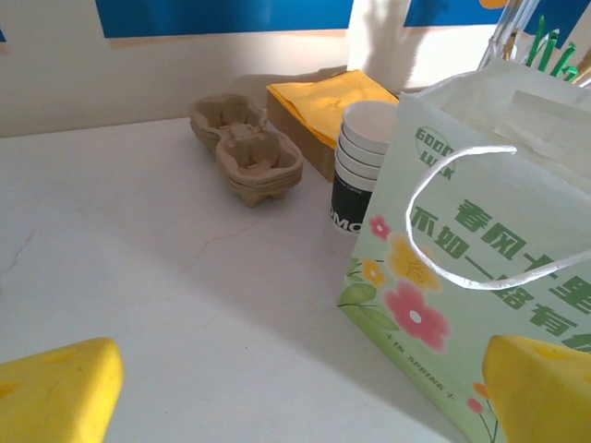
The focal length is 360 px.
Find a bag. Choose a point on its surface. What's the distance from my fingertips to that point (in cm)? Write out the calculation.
Where the fingertips would meet: pixel (302, 356), depth: about 9.4 cm
Bag: pixel (491, 216), depth: about 20.5 cm
Ahead = object depth - fingertip depth = 20.5 - 9.4 = 11.1 cm
Right of the fingertips: about 11.0 cm
Down from the fingertips: about -3.7 cm
Total distance = sqrt(ahead^2 + right^2 + down^2) = sqrt(11.1^2 + 11.0^2 + (-3.7)^2) = 16.1 cm
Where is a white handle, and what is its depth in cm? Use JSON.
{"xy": [547, 269], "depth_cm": 16.8}
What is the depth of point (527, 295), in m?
0.212
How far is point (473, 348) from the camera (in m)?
0.270
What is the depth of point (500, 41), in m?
0.812
